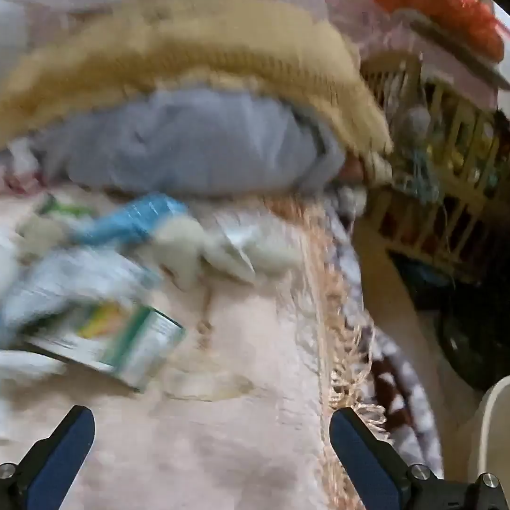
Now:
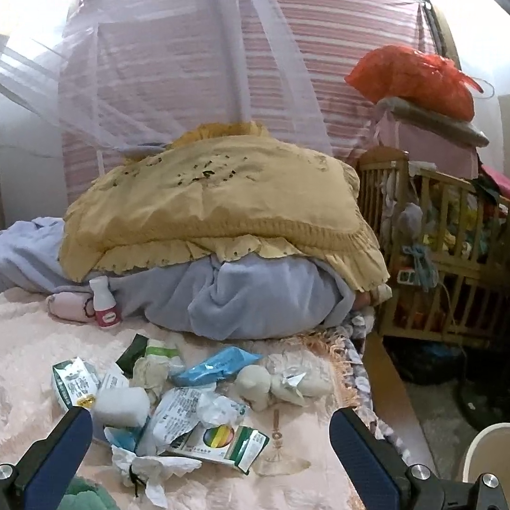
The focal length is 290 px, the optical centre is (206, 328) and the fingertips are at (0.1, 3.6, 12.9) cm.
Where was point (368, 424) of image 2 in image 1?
[358, 333]
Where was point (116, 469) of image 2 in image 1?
out of view
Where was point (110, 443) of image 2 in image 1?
out of view
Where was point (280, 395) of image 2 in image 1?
[216, 263]
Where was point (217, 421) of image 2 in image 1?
[96, 292]
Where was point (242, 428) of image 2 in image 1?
[142, 310]
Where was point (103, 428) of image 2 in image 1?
out of view
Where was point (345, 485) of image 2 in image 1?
[315, 437]
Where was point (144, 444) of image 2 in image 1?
out of view
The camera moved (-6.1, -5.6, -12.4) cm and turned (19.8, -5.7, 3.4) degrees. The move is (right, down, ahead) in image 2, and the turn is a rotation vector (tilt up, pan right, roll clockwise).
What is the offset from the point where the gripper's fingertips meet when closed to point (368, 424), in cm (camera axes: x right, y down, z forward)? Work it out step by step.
Same point in image 1: (358, 333)
Lens distortion: too large to triangulate
Depth: about 29.1 cm
Right of the camera: about 19.1 cm
Down from the camera: about 11.3 cm
From the fingertips = (right, down, depth) - fingertips = (19.1, 11.3, 29.1) - (0.1, 3.6, 12.9) = (19.0, 7.7, 16.2) cm
Between the fingers? no
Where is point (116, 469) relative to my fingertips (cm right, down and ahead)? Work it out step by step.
Same point in image 1: out of view, so can't triangulate
Depth: about 26.5 cm
Right of the camera: about -9.3 cm
Down from the camera: about 14.6 cm
From the fingertips = (right, down, depth) - fingertips = (-9.3, 14.6, 26.5) - (0.1, 3.6, 12.9) = (-9.4, 11.0, 13.6) cm
Between the fingers? no
